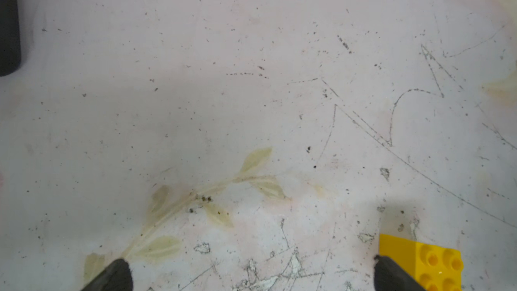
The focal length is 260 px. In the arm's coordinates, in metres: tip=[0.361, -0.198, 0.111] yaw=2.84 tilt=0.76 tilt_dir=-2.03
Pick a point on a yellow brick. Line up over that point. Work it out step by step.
Yellow brick: at (433, 263)
Going straight down, the gripper lands at: (233, 241)
Gap right in the image ≈ 0.122 m
Gap up in the image ≈ -0.010 m
Image right, in the arm's axes = (cos(yaw), sin(yaw)) = (cos(2.84), sin(2.84)) = (-0.955, 0.297)
Image up, in the arm's axes = (-sin(yaw), cos(yaw)) = (-0.297, -0.955)
Move = gap right × image right + gap up × image up = 0.122 × (-0.955, 0.297) + (-0.010) × (-0.297, -0.955) = (-0.114, 0.046) m
New position = tip + move = (0.361, -0.198) + (-0.114, 0.046) = (0.247, -0.152) m
Distance to move = √((-0.114)² + 0.046²) = 0.123 m
Lined up already (within 0.02 m)? 0.123 ≥ 0.02, so no
